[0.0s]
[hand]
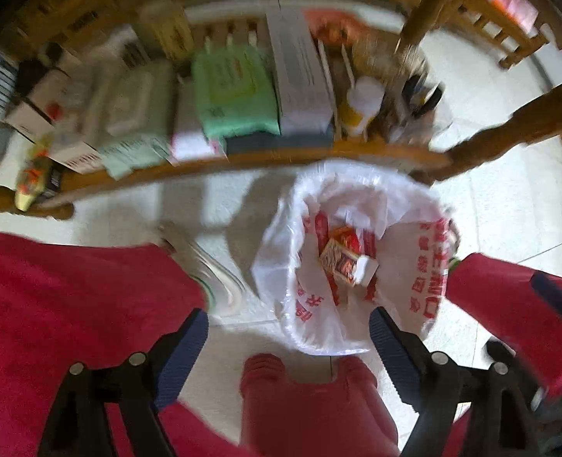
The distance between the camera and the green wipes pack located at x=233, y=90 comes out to 10.6 inches.
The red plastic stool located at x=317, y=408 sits 11.3 inches from the camera.
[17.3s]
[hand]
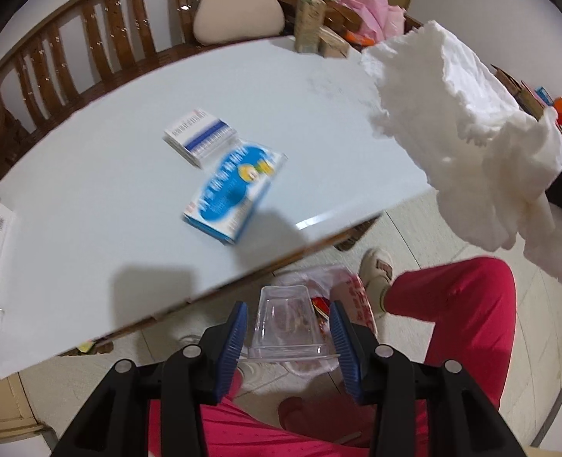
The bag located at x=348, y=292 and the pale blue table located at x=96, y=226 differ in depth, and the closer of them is the pale blue table.
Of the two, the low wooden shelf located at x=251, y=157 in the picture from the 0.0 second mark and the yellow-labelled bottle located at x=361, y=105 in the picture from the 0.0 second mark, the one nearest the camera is the yellow-labelled bottle.
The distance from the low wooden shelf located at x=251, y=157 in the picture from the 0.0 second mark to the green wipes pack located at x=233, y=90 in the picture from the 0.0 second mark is 3.9 inches.
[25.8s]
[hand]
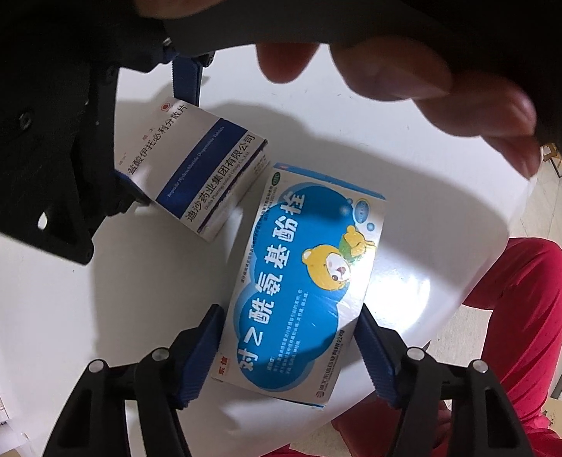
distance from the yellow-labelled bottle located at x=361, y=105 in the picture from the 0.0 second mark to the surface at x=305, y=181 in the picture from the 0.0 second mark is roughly 5.1 inches
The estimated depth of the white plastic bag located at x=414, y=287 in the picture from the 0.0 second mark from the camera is 13.0 inches.
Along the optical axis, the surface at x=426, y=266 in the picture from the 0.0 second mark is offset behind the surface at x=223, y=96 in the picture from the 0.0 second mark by 1.6 inches.
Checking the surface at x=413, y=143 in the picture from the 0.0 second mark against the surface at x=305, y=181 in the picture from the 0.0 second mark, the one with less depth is the surface at x=305, y=181 in the picture from the 0.0 second mark.
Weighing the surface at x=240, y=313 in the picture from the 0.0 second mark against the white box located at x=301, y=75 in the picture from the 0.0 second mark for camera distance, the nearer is the white box located at x=301, y=75 in the picture from the 0.0 second mark.
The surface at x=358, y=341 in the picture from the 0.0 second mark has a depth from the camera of 10.6 inches.
